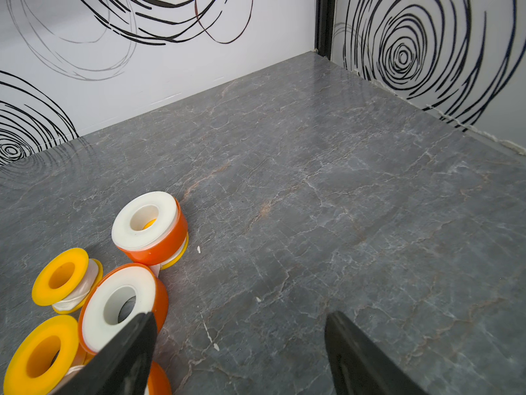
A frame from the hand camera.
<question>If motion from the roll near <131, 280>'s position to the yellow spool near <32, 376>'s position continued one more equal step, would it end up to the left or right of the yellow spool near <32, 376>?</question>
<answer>left</answer>
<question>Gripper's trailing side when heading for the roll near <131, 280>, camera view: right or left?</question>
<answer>right</answer>
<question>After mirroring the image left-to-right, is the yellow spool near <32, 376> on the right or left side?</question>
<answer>right</answer>
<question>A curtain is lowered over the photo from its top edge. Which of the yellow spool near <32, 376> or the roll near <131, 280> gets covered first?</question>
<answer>the roll</answer>
